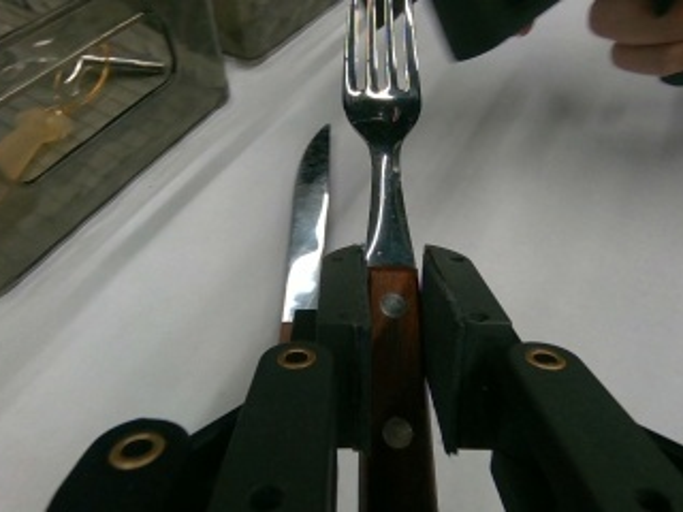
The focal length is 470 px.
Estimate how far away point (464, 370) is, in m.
0.074
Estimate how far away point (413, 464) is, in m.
0.079
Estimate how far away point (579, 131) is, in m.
0.242
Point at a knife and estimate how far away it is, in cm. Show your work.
Position in the image: (308, 227)
Endpoints: (291, 232), (325, 235)
Span in pixels = sqrt((325 - 291)^2 + (235 - 232)^2) = 34 px
True span ≈ 1.4 cm
Depth = focal length * true span / span in pixels = 470 * 1.4 / 34 = 19.4 cm
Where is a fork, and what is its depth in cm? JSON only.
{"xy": [385, 97], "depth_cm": 12.9}
